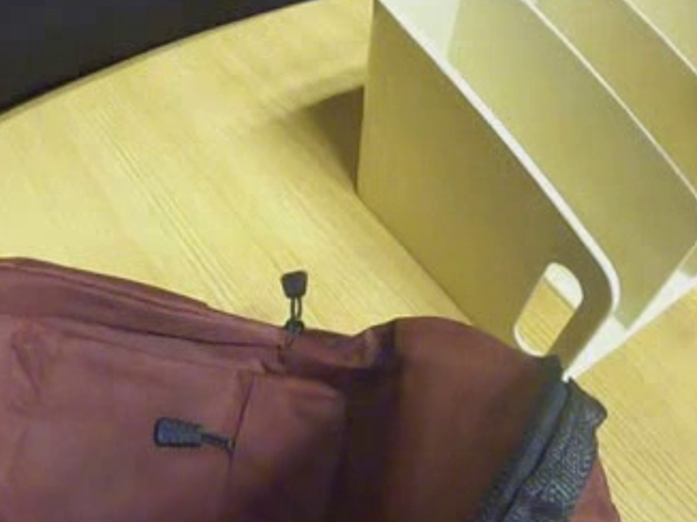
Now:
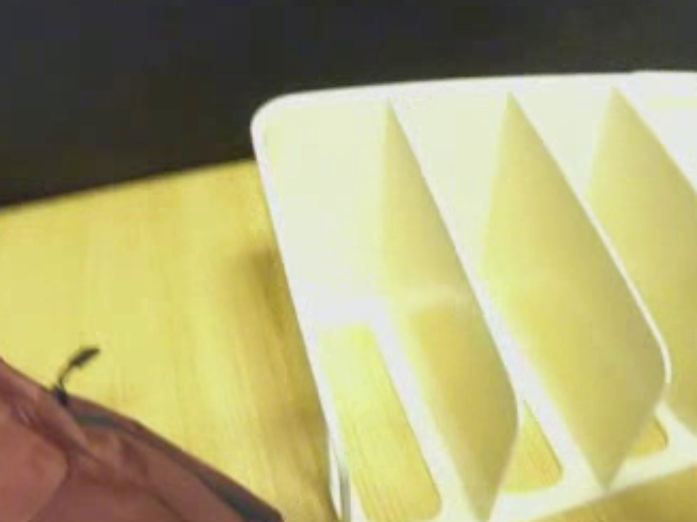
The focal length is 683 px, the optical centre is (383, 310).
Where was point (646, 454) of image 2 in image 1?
out of view
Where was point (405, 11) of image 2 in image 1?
out of view
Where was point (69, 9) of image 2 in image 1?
out of view
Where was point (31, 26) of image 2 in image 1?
out of view
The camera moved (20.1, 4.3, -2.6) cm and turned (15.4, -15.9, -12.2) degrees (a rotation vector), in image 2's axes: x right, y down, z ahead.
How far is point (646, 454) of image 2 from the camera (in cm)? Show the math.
Match in image 1: out of view, so can't triangulate
Depth by eye ~ 39.9 cm
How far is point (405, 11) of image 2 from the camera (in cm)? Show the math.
Match in image 1: out of view, so can't triangulate
Depth by eye ~ 54.1 cm
